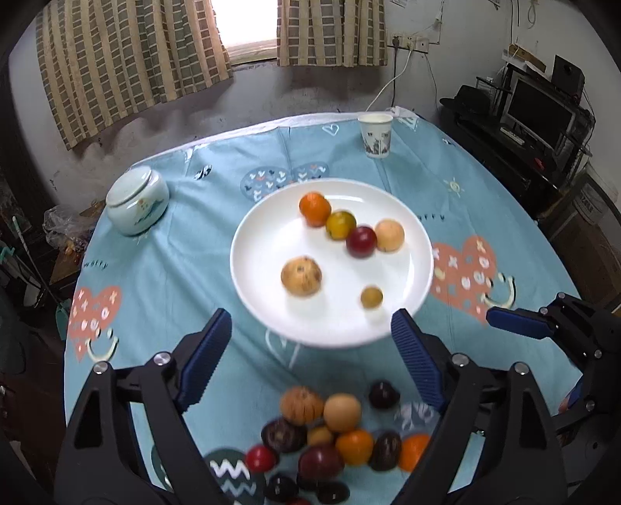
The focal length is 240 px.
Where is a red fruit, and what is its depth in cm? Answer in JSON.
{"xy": [363, 239], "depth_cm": 28.3}
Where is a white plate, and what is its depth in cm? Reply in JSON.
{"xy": [272, 234], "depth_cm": 33.4}
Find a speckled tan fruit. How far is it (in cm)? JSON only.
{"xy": [341, 409], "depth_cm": 17.7}
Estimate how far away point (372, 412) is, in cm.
19.5
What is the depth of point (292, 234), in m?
0.336
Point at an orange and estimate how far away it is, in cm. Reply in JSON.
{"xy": [315, 207], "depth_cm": 31.7}
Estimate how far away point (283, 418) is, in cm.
18.5
